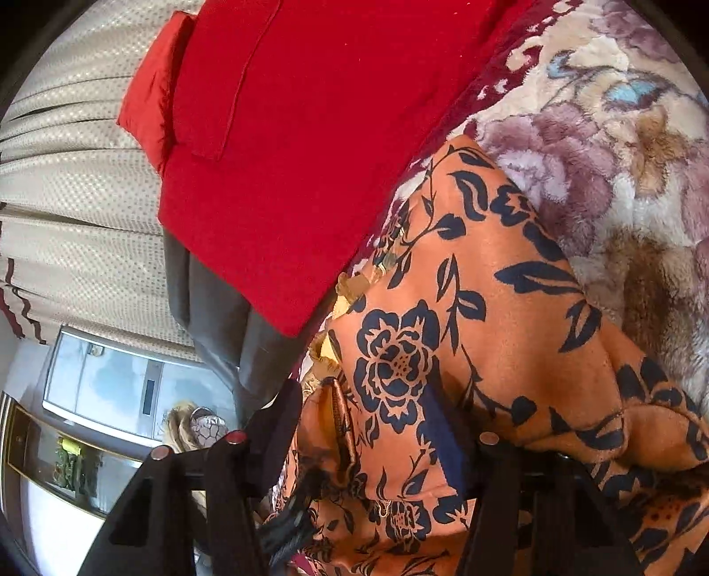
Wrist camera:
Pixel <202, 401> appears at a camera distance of 44 in.
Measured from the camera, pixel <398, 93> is 9 in away.
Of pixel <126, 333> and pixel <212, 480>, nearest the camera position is pixel <212, 480>.
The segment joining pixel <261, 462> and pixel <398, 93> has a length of 13 in.
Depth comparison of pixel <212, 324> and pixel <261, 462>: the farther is pixel <212, 324>.
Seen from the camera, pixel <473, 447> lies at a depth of 3 in.
